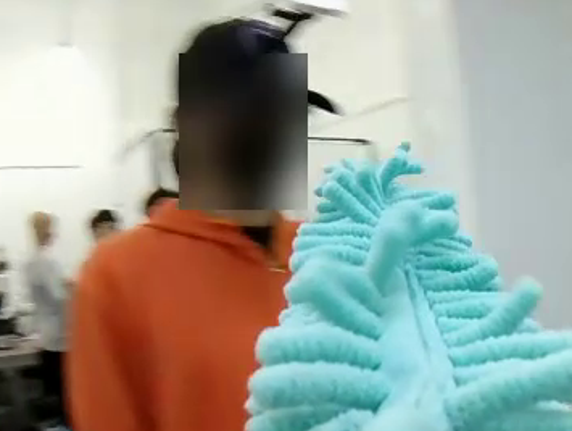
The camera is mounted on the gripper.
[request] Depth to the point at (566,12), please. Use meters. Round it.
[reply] approximately 2.5 m
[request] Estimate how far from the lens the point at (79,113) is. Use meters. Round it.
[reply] approximately 5.9 m
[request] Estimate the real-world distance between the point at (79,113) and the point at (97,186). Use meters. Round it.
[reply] approximately 0.8 m
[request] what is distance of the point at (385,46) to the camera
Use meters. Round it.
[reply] approximately 4.2 m
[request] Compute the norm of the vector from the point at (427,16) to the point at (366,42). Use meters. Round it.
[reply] approximately 2.3 m
